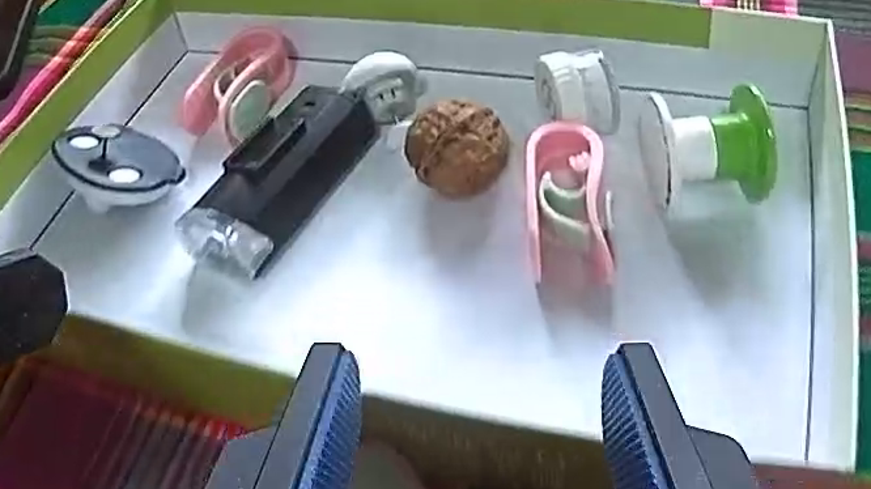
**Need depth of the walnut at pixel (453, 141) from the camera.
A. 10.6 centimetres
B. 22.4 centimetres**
B

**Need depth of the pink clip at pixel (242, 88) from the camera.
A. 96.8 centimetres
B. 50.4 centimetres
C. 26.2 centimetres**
C

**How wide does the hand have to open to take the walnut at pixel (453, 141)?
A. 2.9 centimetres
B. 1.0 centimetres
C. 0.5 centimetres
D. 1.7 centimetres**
A

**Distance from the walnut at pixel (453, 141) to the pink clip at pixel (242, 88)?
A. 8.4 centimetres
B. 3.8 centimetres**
A

